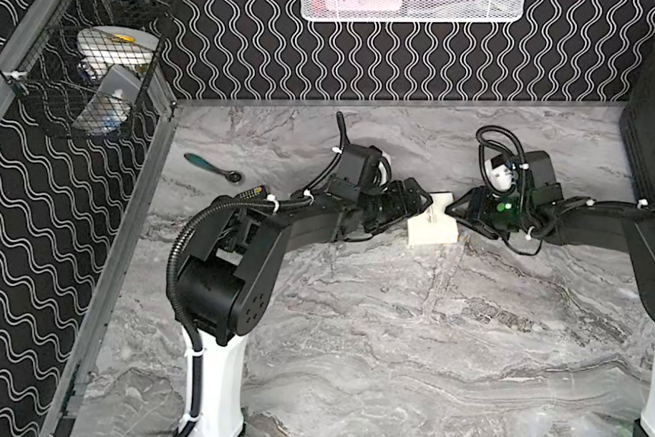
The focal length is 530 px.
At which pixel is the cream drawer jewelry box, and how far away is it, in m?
(435, 226), 0.994 m
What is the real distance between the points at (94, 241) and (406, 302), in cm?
58.6
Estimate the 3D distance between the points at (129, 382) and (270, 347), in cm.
22.3
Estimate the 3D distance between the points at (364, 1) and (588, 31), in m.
0.509
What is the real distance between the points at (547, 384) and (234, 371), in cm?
49.8
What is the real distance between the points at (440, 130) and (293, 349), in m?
0.550
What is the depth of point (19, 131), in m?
0.785
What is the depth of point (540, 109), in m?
1.228
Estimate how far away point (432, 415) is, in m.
0.815
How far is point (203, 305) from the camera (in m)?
0.540
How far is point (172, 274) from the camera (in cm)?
50.8
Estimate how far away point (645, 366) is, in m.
0.865
